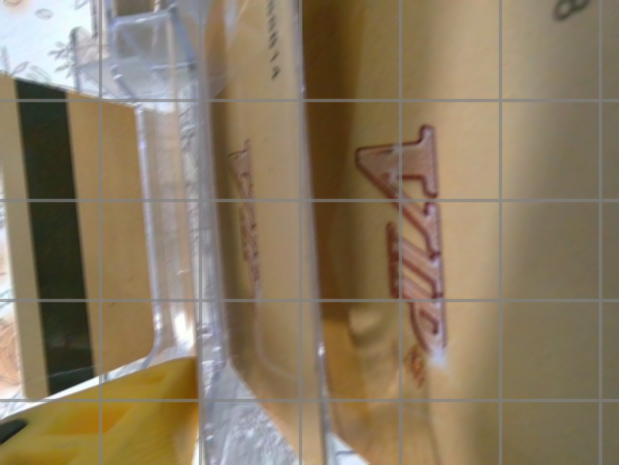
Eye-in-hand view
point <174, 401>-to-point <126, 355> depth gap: 1.8 in
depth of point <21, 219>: 4.0 in
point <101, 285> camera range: 4.6 in
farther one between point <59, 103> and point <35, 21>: point <35, 21>
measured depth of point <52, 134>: 4.2 in
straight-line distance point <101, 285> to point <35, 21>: 4.4 in
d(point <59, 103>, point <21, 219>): 1.4 in
